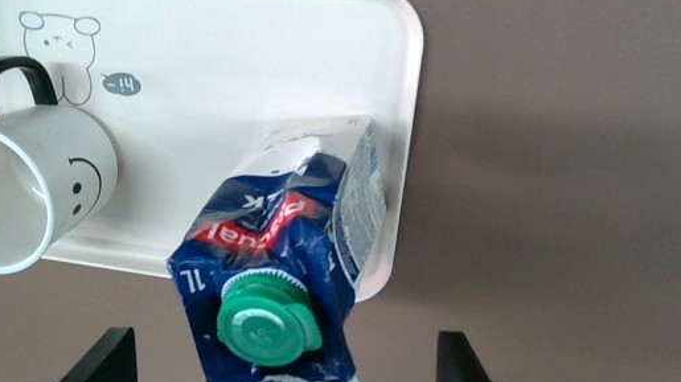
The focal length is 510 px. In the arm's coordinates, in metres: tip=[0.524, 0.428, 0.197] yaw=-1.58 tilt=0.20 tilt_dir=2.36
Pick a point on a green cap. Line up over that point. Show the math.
Green cap: pixel (267, 327)
Going straight down, the gripper lands at: (293, 339)
Offset right in the picture ~ -0.009 m
Offset up in the picture ~ 0.004 m
Picture right, in the arm's axes = (cos(yaw), sin(yaw)) = (cos(-1.58), sin(-1.58)) = (-0.009, -1.000)
Picture up, in the arm's axes = (-sin(yaw), cos(yaw)) = (1.000, -0.009)
Move = offset right * picture right + offset up * picture up = -0.009 * (-0.009, -1.000) + 0.004 * (1.000, -0.009) = (0.004, 0.009) m
New position = tip + move = (0.524, 0.428) + (0.004, 0.009) = (0.528, 0.437) m
Distance to move = sqrt(0.004**2 + 0.009**2) = 0.010 m
Lined up before the move (within 0.02 m)? 0.010 < 0.02, so yes
